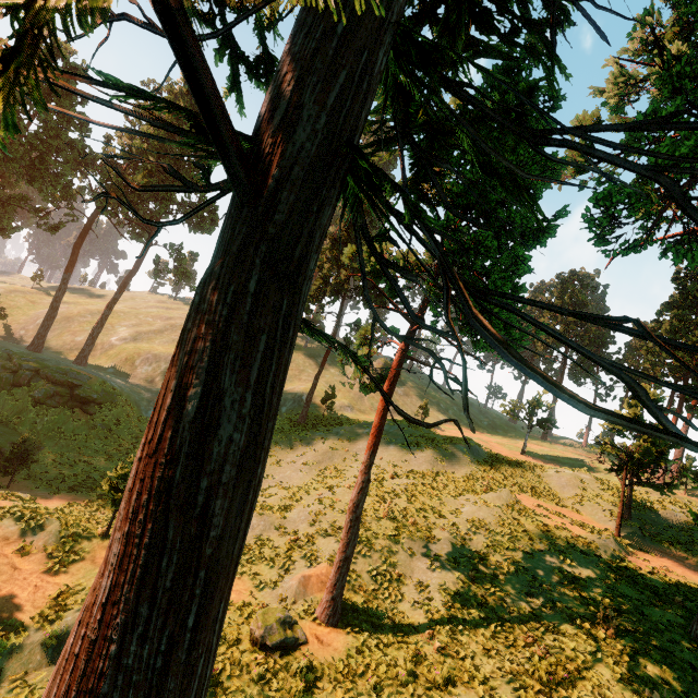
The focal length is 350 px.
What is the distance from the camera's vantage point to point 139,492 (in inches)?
136

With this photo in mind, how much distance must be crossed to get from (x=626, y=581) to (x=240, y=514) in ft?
60.9

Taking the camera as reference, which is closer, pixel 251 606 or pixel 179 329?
pixel 251 606

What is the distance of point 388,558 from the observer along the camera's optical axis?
16031 millimetres

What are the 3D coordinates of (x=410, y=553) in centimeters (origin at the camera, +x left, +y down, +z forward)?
(-291, 966, 1648)

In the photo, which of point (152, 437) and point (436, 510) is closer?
point (152, 437)

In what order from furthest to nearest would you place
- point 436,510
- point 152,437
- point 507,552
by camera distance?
point 436,510
point 507,552
point 152,437

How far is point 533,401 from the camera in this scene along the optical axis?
39344 millimetres

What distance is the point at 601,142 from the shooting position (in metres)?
3.61

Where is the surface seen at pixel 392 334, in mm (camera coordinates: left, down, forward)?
(-828, -283, 6711)

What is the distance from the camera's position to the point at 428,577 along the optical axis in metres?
15.2

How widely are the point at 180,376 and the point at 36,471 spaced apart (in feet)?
103

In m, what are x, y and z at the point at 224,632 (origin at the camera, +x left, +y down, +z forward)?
(4.04, 9.15, 11.28)

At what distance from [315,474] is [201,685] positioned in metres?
22.9

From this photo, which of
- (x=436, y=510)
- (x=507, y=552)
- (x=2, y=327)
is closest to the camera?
(x=507, y=552)

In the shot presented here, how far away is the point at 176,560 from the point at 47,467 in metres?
31.6

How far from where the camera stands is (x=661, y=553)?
760 inches

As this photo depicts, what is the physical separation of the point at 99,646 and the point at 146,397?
38249 mm

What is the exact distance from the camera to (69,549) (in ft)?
41.5

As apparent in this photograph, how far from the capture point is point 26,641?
30.6 feet

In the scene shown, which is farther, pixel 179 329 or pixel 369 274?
pixel 179 329

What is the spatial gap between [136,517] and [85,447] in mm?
32396

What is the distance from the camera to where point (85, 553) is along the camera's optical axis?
41.9ft
